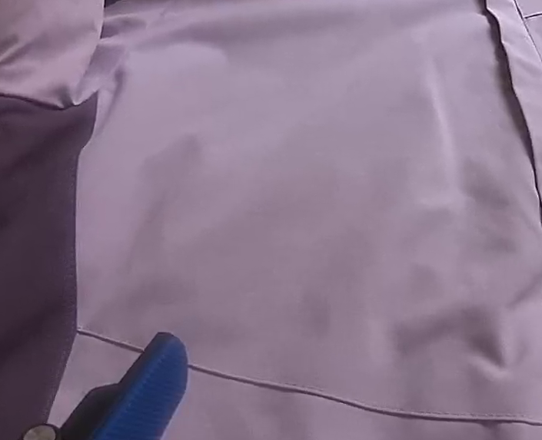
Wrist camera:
Who is nearer to the camera, the surface at column 293, row 402 or the large lilac jacket at column 339, row 151? -> the surface at column 293, row 402
What depth does the camera see the surface at column 79, row 132 at, in cm? Roughly is fine. -> approximately 20 cm
Tell me the distance from the viewpoint to the surface at column 461, row 312. (Unit: cm) Roughly is fine. -> approximately 15 cm
Say which is nearer to the lens: the surface at column 463, row 99 or the surface at column 527, row 363. -> the surface at column 527, row 363
I'd like to know the distance between the surface at column 527, row 363 and the large lilac jacket at column 339, row 151. (Unit: cm) Roughly is fine. -> approximately 11 cm
